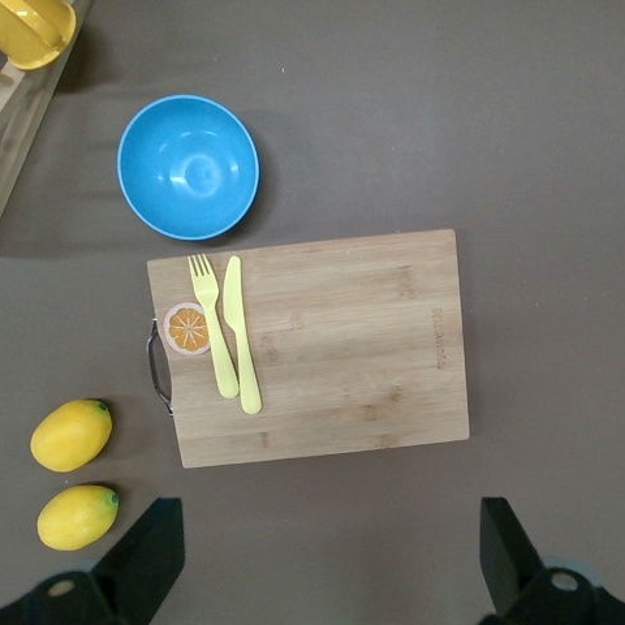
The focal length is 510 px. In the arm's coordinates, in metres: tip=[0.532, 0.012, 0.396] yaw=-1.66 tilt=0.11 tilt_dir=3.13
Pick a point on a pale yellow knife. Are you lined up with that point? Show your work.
Pale yellow knife: at (232, 292)
Going straight down, the gripper lands at: (352, 305)
Error right in the picture ≈ -0.127 m
Error up in the picture ≈ 0.018 m
Picture right, in the arm's axes = (cos(yaw), sin(yaw)) = (cos(-1.66), sin(-1.66)) = (-0.089, -0.996)
Picture up, in the arm's axes = (-sin(yaw), cos(yaw)) = (0.996, -0.089)
Move = error right × picture right + error up × picture up = -0.127 × (-0.089, -0.996) + 0.018 × (0.996, -0.089) = (0.029, 0.125) m
Target = tip + move = (0.532, 0.012) + (0.029, 0.125) = (0.561, 0.137) m
Length of the move = √(0.029² + 0.125²) = 0.128 m
Lined up (within 0.02 m)? 0.128 ≥ 0.02, so no
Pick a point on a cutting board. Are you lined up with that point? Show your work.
Cutting board: at (353, 318)
Going straight down, the gripper lands at: (352, 305)
Error right in the picture ≈ 0.001 m
Error up in the picture ≈ -0.014 m
Picture right, in the arm's axes = (cos(yaw), sin(yaw)) = (cos(-1.66), sin(-1.66)) = (-0.089, -0.996)
Picture up, in the arm's axes = (-sin(yaw), cos(yaw)) = (0.996, -0.089)
Move = error right × picture right + error up × picture up = 0.001 × (-0.089, -0.996) + (-0.014) × (0.996, -0.089) = (-0.014, 0.000) m
Target = tip + move = (0.532, 0.012) + (-0.014, 0.000) = (0.518, 0.012) m
Length of the move = √((-0.014)² + 0.000²) = 0.014 m
Lined up (within 0.02 m)? 0.014 < 0.02, so yes
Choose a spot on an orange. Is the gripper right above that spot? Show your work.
Orange: at (185, 326)
Going straight down, the gripper lands at: (352, 305)
Error right in the picture ≈ -0.179 m
Error up in the picture ≈ -0.018 m
Picture right, in the arm's axes = (cos(yaw), sin(yaw)) = (cos(-1.66), sin(-1.66)) = (-0.089, -0.996)
Picture up, in the arm's axes = (-sin(yaw), cos(yaw)) = (0.996, -0.089)
Move = error right × picture right + error up × picture up = -0.179 × (-0.089, -0.996) + (-0.018) × (0.996, -0.089) = (-0.002, 0.180) m
Target = tip + move = (0.532, 0.012) + (-0.002, 0.180) = (0.530, 0.192) m
Length of the move = √((-0.002)² + 0.180²) = 0.180 m
Lined up (within 0.02 m)? 0.180 ≥ 0.02, so no
